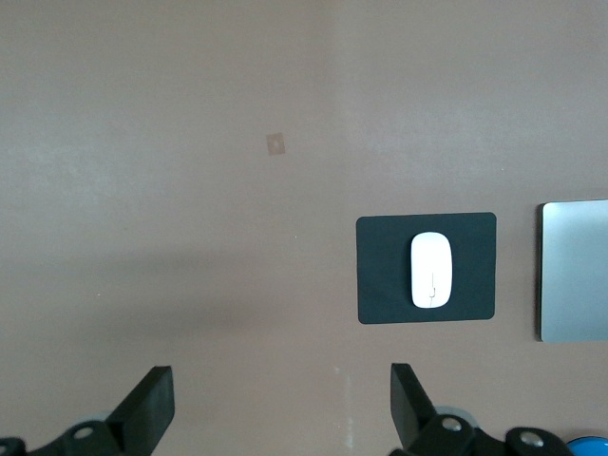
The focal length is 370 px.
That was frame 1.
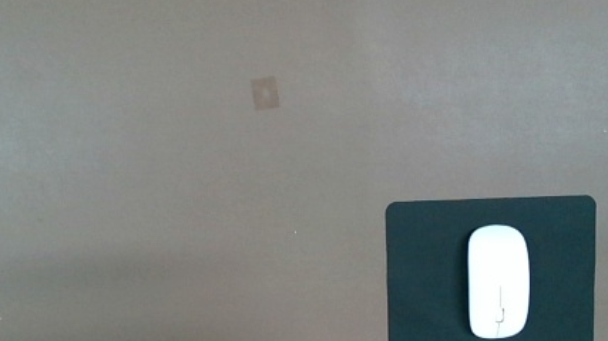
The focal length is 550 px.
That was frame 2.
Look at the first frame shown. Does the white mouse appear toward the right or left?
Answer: Right.
